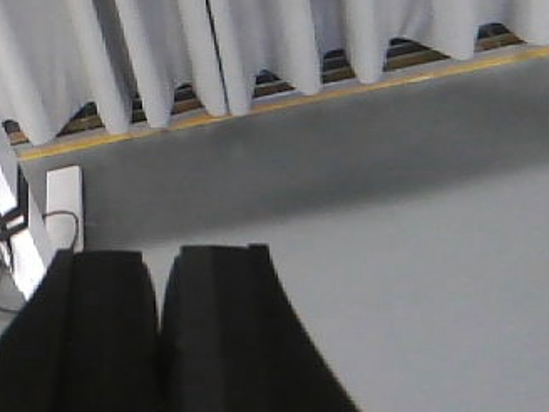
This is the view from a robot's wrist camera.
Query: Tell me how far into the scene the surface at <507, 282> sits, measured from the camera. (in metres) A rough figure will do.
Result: 1.24 metres
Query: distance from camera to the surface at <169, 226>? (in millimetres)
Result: 1367 millimetres
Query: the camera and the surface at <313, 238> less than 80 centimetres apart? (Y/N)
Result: N
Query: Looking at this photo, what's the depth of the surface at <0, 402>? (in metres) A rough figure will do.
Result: 0.08 metres
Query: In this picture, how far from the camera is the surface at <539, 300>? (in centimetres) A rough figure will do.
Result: 121 centimetres
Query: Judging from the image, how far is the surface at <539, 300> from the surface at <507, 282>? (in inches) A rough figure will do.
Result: 2 inches
